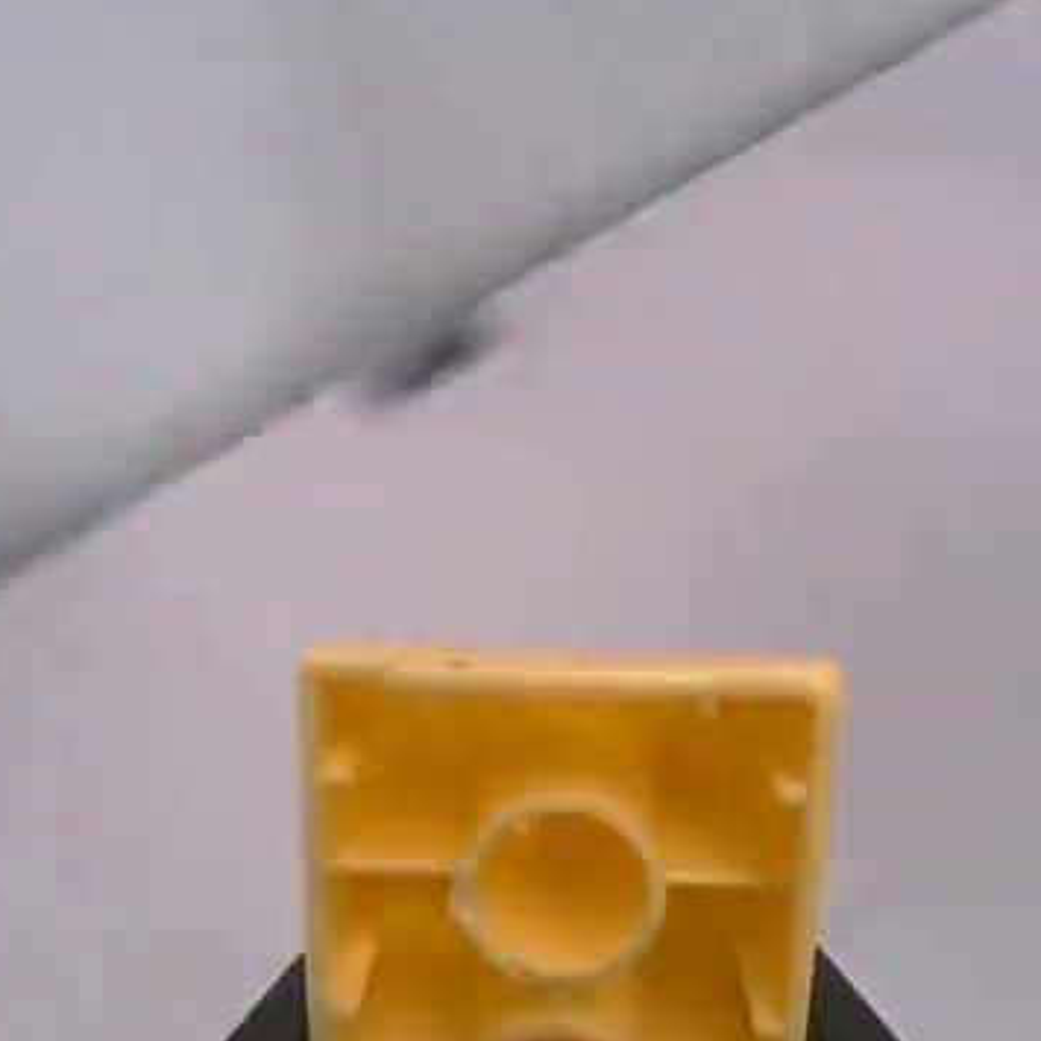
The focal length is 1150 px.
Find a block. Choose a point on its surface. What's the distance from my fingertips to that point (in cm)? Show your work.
Where the fingertips would meet: pixel (556, 1004), depth ~ 9.5 cm
Block: pixel (561, 945), depth ~ 7.3 cm
Forward = object depth - fingertip depth = 7.3 - 9.5 = -2.2 cm
Right of the fingertips ~ 0.0 cm
Down from the fingertips ~ -1.2 cm
Total distance = sqrt(forward**2 + right**2 + down**2) = sqrt((-2.2)**2 + 0.0**2 + (-1.2)**2) = 2.5 cm
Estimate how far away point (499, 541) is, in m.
0.45
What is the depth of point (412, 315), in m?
0.55
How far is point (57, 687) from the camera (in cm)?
41.6
